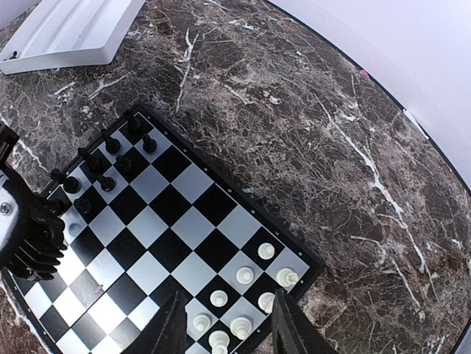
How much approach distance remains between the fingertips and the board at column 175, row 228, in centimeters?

About 13.1 cm.

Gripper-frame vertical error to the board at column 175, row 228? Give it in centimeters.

5.9 cm down.

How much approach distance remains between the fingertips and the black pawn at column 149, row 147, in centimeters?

About 18.7 cm.

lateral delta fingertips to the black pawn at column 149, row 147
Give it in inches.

3.4 in to the left.

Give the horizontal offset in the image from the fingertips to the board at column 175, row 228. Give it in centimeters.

5.2 cm to the left.

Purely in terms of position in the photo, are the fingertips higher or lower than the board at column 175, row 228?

Lower.

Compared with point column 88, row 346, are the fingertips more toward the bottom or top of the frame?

Top.

